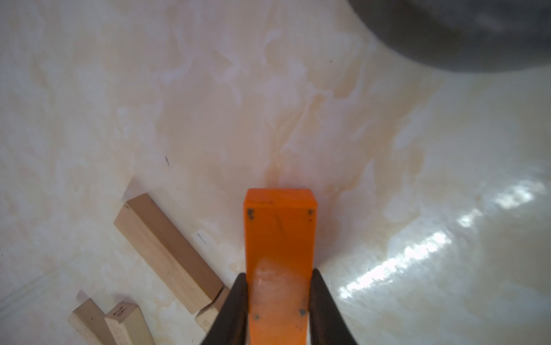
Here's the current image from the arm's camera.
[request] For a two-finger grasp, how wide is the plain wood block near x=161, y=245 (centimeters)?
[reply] approx. 2.8 cm
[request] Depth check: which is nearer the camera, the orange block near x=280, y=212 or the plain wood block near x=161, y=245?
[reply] the orange block
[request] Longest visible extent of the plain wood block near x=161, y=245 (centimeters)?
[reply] approx. 7.5 cm
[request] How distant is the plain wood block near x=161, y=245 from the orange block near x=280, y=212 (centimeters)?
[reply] approx. 8.6 cm
